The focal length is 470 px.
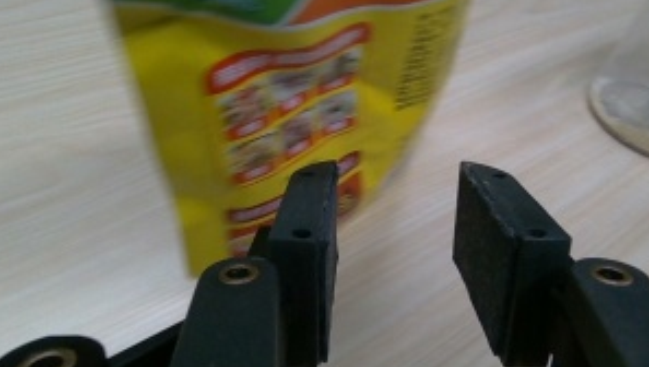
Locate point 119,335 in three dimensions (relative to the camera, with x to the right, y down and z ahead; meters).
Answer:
(-0.069, 0.051, 0.164)

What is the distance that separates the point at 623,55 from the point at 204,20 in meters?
0.248

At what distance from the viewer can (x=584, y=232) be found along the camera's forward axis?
21.3cm

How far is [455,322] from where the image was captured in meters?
0.177

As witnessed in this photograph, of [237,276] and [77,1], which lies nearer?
[237,276]

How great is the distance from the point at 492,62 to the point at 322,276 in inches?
10.24

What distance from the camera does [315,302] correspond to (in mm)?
81

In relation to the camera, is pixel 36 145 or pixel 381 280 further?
pixel 36 145

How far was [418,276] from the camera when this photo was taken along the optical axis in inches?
7.45

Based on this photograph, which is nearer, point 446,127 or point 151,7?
point 151,7

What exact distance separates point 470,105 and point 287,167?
0.160 meters

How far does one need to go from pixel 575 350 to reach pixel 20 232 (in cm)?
19.2

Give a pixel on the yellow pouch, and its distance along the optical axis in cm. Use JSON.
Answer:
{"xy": [287, 84], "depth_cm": 13.0}

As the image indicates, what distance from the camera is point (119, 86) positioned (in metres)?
0.246

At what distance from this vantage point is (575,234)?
0.211 m

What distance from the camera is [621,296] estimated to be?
2.56 inches

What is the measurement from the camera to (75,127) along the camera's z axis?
224 millimetres

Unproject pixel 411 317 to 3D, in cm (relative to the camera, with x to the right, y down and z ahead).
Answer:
(3.4, 5.1, 17.7)
